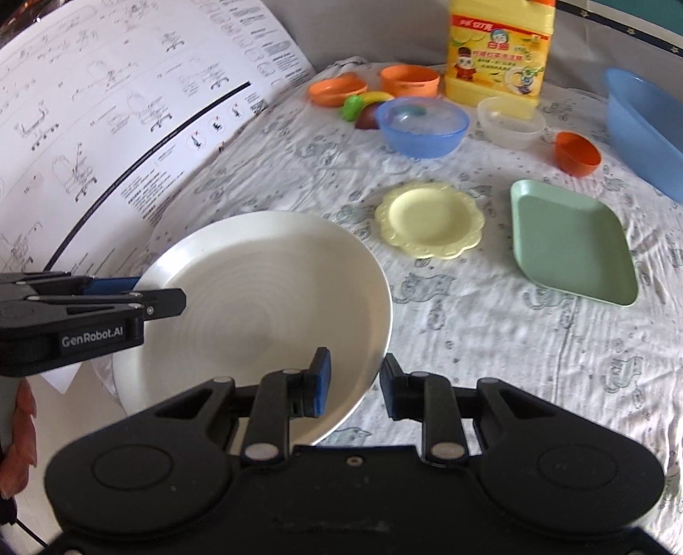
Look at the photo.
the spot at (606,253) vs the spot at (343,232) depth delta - 52mm
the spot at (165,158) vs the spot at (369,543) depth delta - 345mm
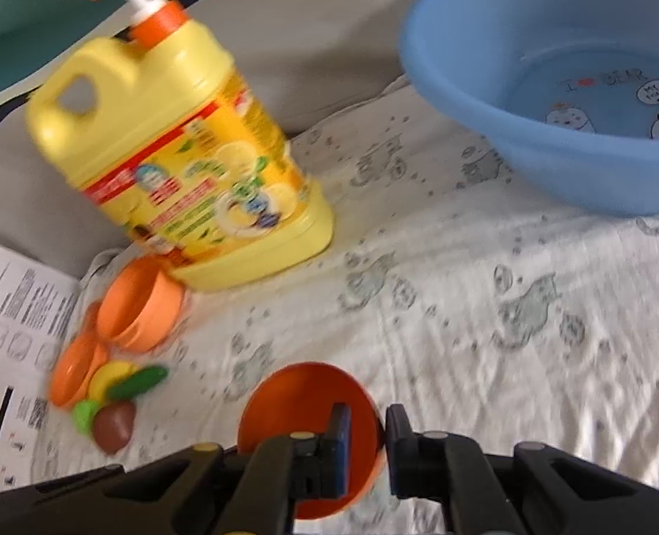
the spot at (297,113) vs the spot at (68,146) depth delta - 140mm
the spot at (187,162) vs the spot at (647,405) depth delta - 106mm
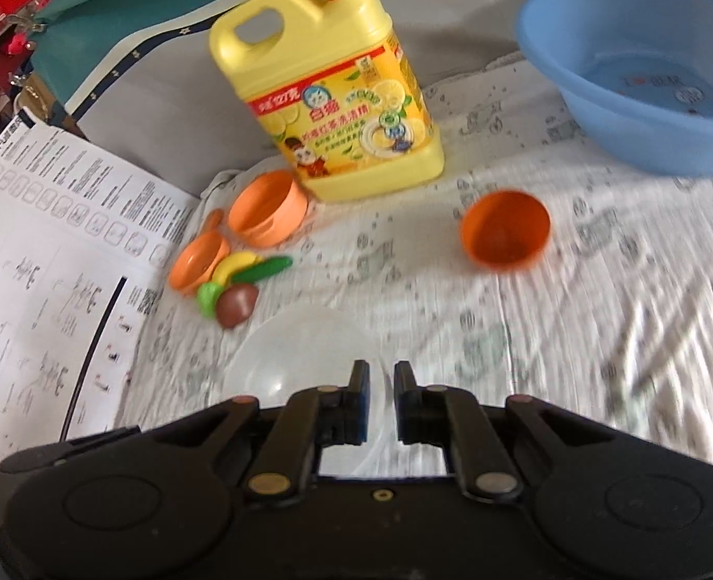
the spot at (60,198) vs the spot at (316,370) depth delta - 233mm
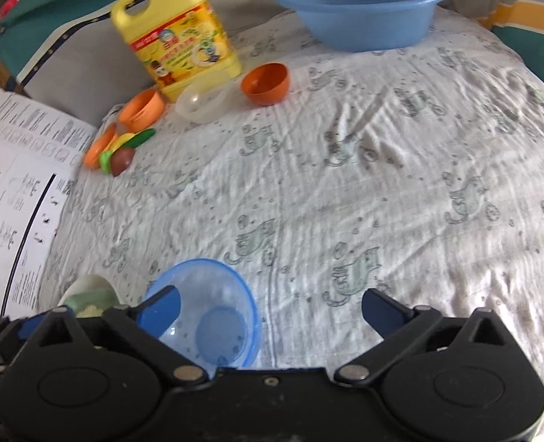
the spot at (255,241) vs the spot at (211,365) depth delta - 45mm
